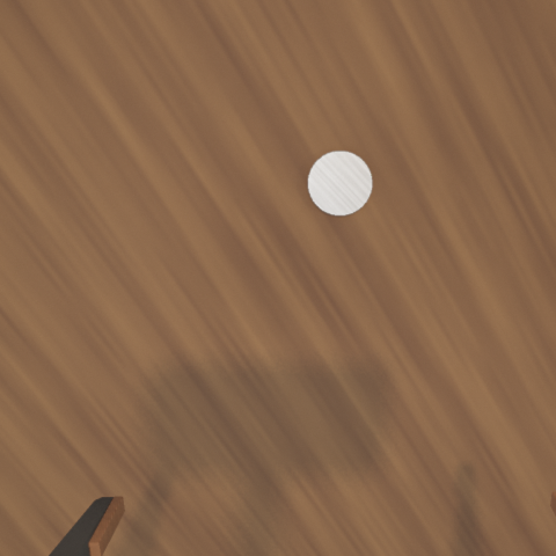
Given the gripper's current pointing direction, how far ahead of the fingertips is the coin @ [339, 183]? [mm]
87 mm
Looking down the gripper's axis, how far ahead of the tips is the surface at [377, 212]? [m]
0.089 m
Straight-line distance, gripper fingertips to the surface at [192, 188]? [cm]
11.9 cm
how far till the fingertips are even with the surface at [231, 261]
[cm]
8.8 cm
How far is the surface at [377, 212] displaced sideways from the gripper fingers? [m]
Right by 0.014 m
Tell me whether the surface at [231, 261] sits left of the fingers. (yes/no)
Yes
